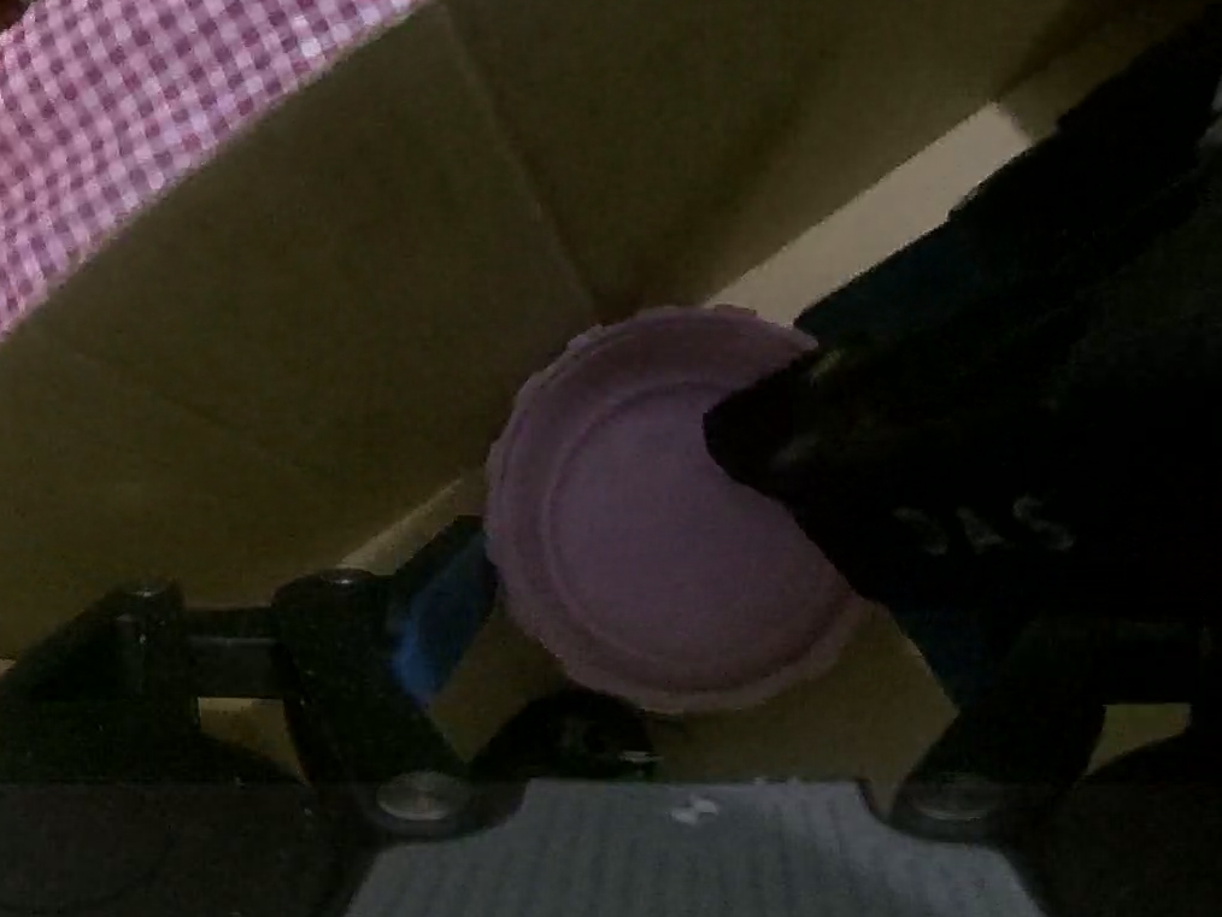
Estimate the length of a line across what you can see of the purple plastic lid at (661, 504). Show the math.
Physical size ≈ 6.9 cm
Opposite edges: (625, 319), (702, 711)
Apparent size = √((702 - 625)² + (711 - 319)²) = 399 px
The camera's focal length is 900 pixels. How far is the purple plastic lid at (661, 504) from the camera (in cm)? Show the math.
Distance from the camera = focal length · physical size / apparent size = 900 · 6.9 / 399 = 15.6 cm
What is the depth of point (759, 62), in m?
0.131
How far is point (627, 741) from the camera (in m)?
0.149
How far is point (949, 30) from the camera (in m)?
0.159
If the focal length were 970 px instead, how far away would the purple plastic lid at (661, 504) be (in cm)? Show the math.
Distance from the camera = focal length · physical size / apparent size = 970 · 6.9 / 399 = 16.8 cm
